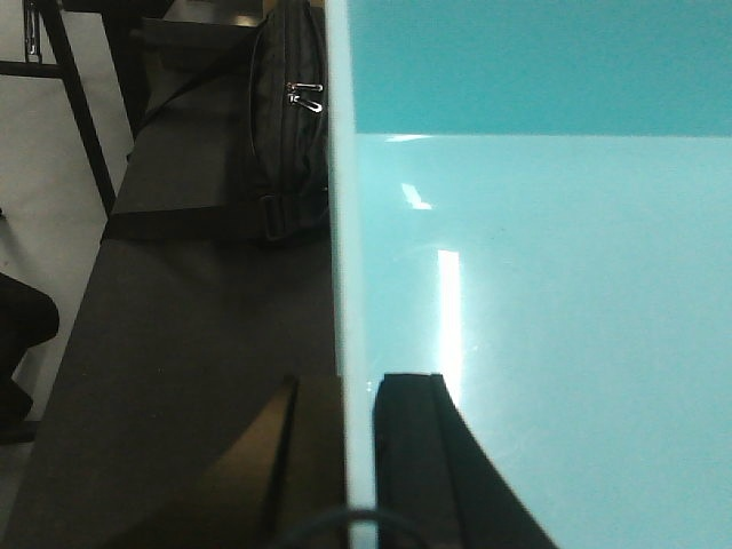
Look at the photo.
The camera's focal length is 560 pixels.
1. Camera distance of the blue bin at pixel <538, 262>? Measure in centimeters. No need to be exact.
It's 21 centimeters away.
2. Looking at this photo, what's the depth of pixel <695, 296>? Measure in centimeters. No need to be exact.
Somewhere near 21 centimeters.
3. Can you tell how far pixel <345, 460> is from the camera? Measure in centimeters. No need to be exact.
It's roughly 8 centimeters from the lens.
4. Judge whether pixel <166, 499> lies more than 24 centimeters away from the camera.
yes
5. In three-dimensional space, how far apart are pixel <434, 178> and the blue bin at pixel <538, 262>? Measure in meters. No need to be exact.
The distance is about 0.05 meters.
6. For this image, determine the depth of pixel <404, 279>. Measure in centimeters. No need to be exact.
Estimated at 21 centimeters.
